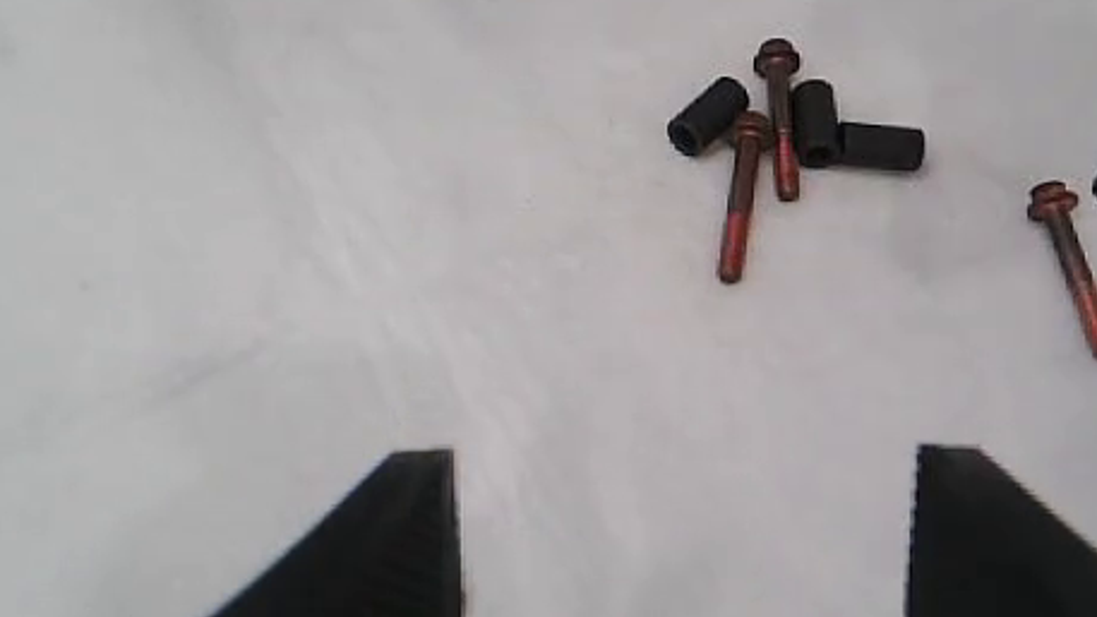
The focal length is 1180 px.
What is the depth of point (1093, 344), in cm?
43.5
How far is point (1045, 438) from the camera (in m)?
0.415
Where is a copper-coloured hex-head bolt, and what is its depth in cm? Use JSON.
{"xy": [1050, 200], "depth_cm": 45.9}
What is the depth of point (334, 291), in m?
0.407
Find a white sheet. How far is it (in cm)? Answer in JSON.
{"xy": [272, 210], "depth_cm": 42.2}
